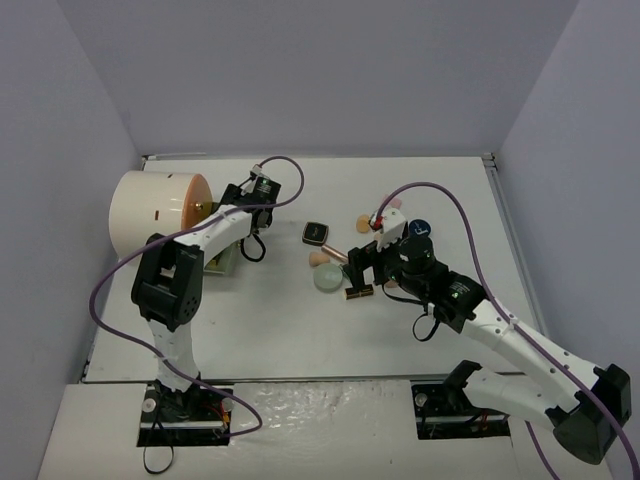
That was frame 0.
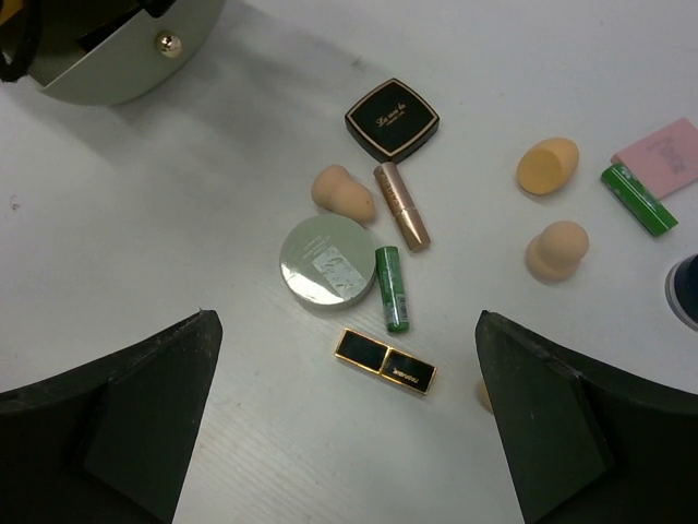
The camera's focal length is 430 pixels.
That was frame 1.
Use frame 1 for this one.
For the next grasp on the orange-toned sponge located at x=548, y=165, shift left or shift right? right
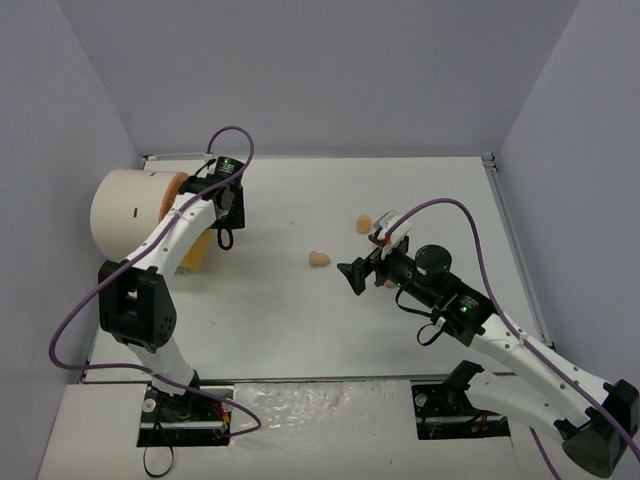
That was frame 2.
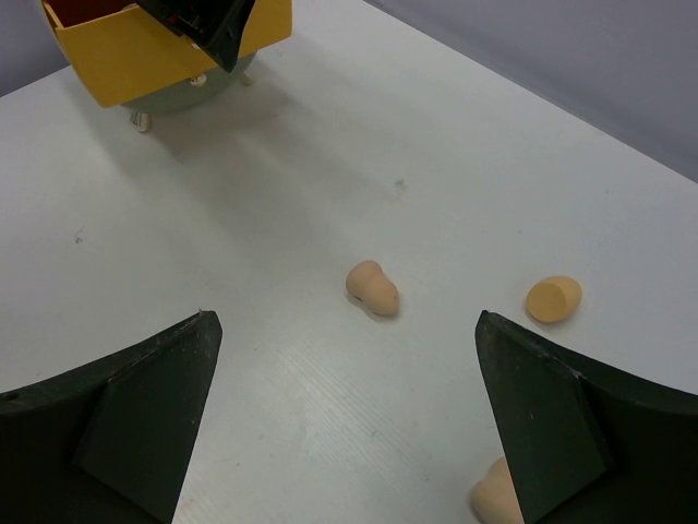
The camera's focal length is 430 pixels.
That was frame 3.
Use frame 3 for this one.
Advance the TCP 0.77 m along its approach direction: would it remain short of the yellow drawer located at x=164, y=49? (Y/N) N
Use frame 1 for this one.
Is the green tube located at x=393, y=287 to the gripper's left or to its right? right
